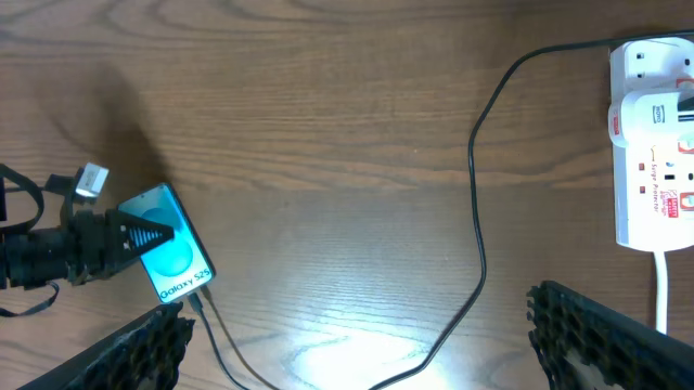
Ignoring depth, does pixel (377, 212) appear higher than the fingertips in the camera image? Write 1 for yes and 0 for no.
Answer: 1
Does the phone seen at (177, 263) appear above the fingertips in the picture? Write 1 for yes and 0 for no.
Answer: 1
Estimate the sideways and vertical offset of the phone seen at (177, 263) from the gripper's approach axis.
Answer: 0.219 m left, 0.201 m down
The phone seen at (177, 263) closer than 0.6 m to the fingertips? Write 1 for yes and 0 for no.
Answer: 1
